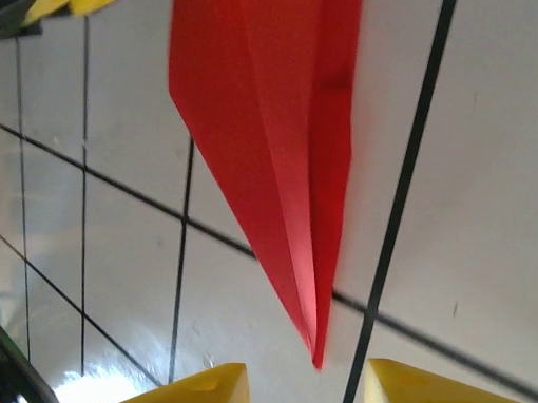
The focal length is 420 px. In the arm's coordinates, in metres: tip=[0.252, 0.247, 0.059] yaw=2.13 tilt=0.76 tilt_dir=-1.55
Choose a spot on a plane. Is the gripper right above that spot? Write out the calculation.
Plane: pixel (275, 130)
Spot straight below the gripper: (401, 325)
Error right in the image ≈ -0.046 m
Error up in the image ≈ 0.064 m
Image right, in the arm's axes = (cos(yaw), sin(yaw)) = (cos(2.13), sin(2.13)) = (-0.531, 0.848)
Image up, in the arm's axes = (-sin(yaw), cos(yaw)) = (-0.848, -0.531)
Move = error right * image right + error up * image up = -0.046 * (-0.531, 0.848) + 0.064 * (-0.848, -0.531) = (-0.030, -0.073) m
Target = tip + move = (0.252, 0.247) + (-0.030, -0.073) = (0.222, 0.174) m
Length of the move = sqrt((-0.030)^2 + (-0.073)^2) = 0.079 m
Lined up (within 0.02 m)? 0.079 >= 0.02, so no
